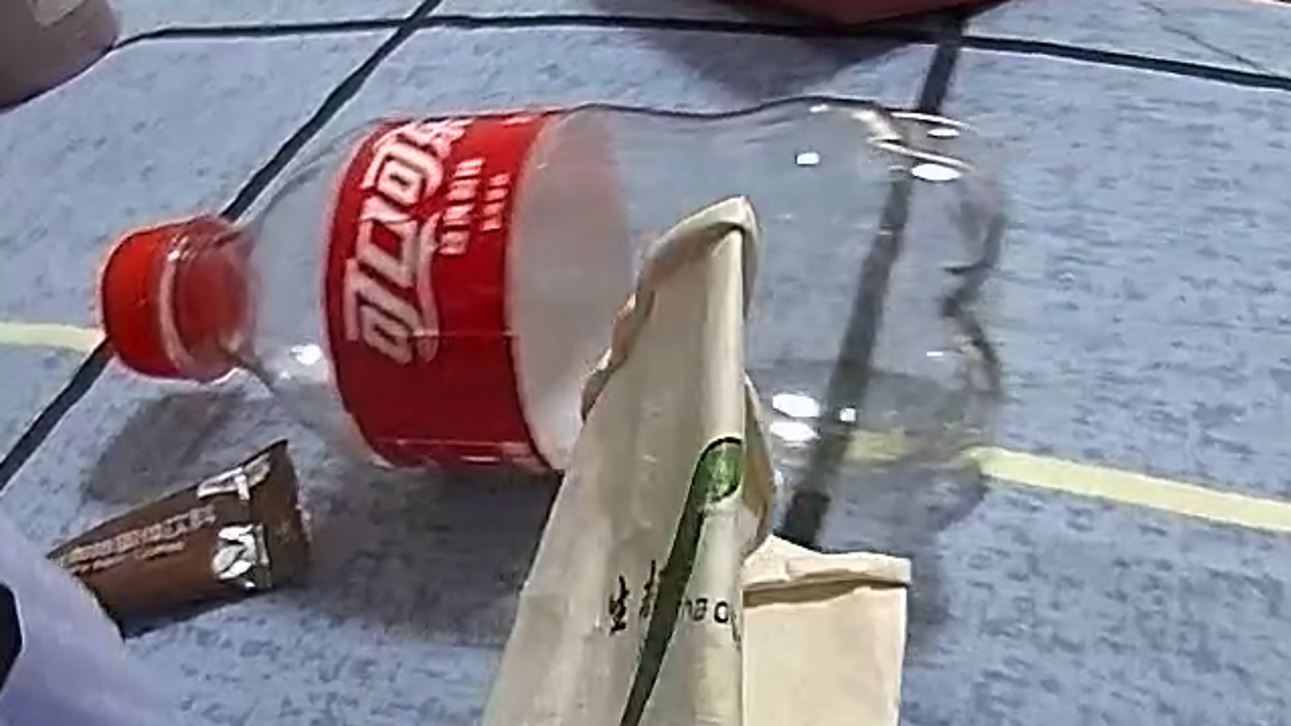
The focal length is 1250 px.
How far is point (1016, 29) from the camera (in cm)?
29.5
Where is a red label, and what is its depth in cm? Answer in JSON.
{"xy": [415, 263], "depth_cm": 17.6}
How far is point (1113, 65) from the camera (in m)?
0.277
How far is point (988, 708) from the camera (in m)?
0.165
